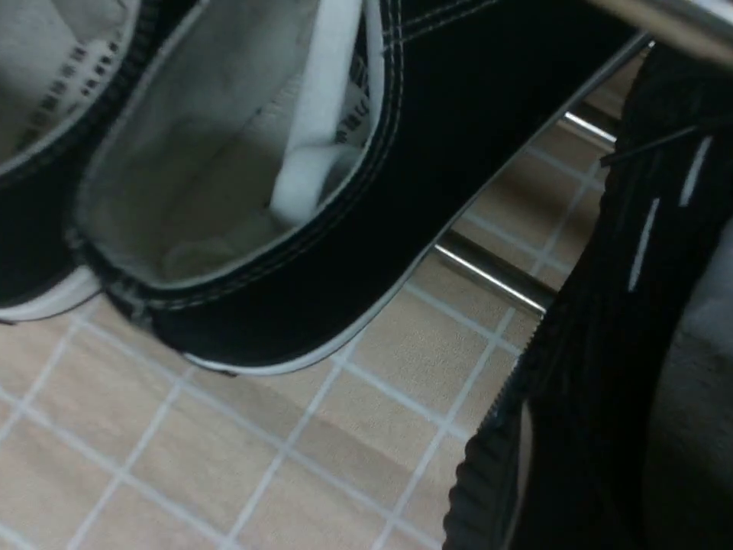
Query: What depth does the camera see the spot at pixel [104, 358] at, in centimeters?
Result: Roughly 27.9 cm
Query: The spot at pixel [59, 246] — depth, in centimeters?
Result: Roughly 16.9 cm
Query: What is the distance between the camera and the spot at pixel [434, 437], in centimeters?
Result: Roughly 26.9 cm
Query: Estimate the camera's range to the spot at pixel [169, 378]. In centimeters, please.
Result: Roughly 27.6 cm
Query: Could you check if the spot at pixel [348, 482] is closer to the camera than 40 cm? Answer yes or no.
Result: Yes
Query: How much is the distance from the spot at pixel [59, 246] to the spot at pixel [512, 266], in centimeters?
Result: Roughly 17.4 cm
